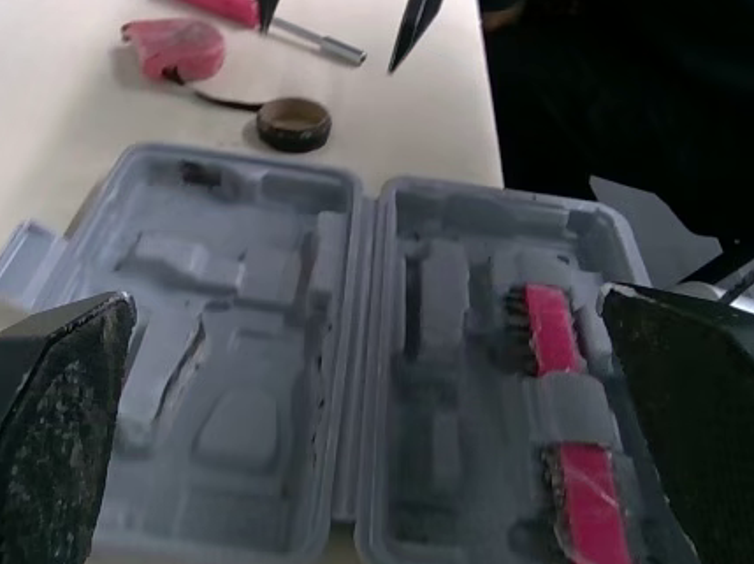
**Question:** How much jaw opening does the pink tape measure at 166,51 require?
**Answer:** The pink tape measure at 166,51: about 55mm.

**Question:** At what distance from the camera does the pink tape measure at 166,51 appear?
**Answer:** Its depth is about 424mm.

